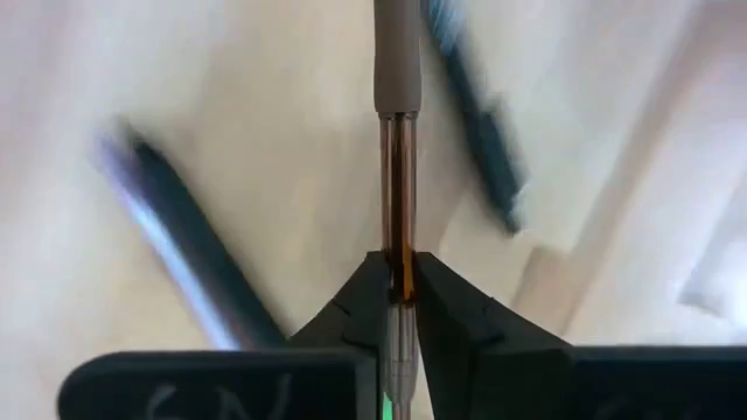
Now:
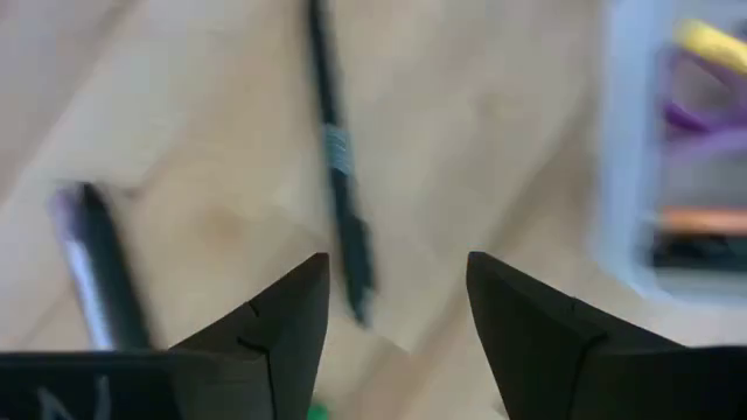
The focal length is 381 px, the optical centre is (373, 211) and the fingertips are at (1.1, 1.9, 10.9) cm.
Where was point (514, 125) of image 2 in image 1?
out of view
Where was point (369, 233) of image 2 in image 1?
[502, 119]
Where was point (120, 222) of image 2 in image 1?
[182, 162]
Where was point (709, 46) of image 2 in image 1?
out of view
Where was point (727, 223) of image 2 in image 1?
out of view
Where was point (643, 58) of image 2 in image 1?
out of view
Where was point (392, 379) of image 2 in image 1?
[555, 288]
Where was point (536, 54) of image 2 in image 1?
out of view
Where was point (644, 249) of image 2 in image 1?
out of view
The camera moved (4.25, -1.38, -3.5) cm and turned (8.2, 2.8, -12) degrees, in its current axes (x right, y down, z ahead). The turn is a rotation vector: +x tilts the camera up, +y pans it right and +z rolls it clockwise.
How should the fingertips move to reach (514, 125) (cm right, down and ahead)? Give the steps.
In image 1: out of view, so can't triangulate
Depth by eye ≈ 16.9 cm
Right of the camera = (x - centre x) × depth / focal length = (514 - 373) × 16.9 / 381 = 6.3 cm
Down from the camera = (y - centre y) × depth / focal length = (125 - 211) × 16.9 / 381 = -3.8 cm
From the fingertips = (right, down, depth) - fingertips = (6.3, -3.8, 16.9) - (1.1, 1.9, 10.9) = (5.2, -5.7, 6.0) cm
Between the fingers? no
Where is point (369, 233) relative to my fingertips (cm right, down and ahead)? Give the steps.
In image 1: (502, 119)
Lens distortion: small
Without the rotation = (502, 119) rotated by (-8.2, -2.8, 12) degrees = (490, 201)
Parallax in x = 490 - 369 = 121 px
Pixels from centre = 490 - 373 = 117 px
Depth = (focal length × move right - pixels from centre × move ahead) / parallax = (381 × 4.25 - 117 × (-3.5)) / 121 = (1619.25 - (-409.5)) / 121 = 2028.75 / 121 = 16.8 cm
Right of the camera = (x - centre x) × depth / focal length = (369 - 373) × 16.8 / 381 = -0.2 cm
Down from the camera = (y - centre y) × depth / focal length = (233 - 211) × 16.8 / 381 = 1.0 cm
From the fingertips = (right, down, depth) - fingertips = (-0.2, 1.0, 16.8) - (1.1, 1.9, 10.9) = (-1.3, -0.9, 5.9) cm
Between the fingers? no
